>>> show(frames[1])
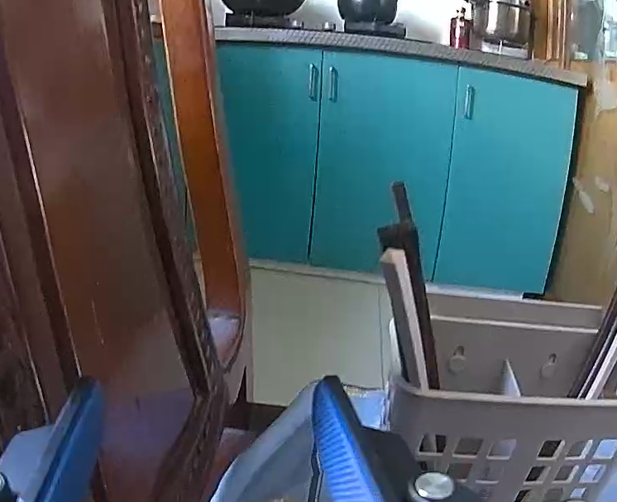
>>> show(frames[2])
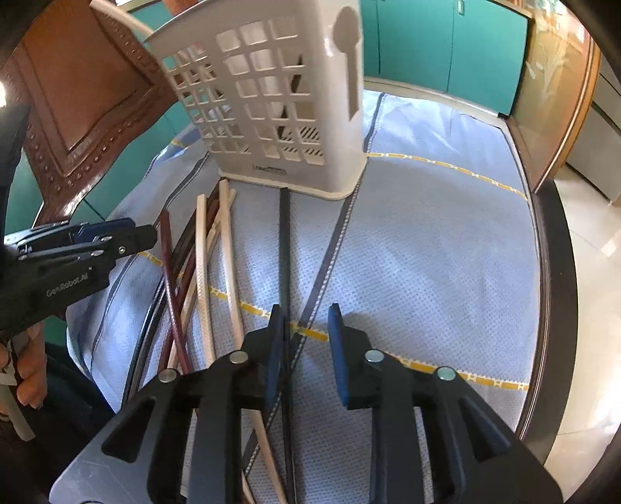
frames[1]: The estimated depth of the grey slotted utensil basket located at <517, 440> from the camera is 20.0 cm.
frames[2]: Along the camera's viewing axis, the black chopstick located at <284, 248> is 16.0 cm out.
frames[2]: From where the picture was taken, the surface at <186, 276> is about 16.0 cm away.
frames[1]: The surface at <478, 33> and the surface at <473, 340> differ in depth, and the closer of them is the surface at <473, 340>.
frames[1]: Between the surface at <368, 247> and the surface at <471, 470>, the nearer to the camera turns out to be the surface at <471, 470>.
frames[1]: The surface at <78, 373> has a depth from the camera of 14.5 cm.
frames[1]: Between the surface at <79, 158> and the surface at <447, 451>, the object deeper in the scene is the surface at <447, 451>.
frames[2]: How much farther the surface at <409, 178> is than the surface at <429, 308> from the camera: 5.1 cm.
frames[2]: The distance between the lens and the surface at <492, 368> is 9.5 cm.
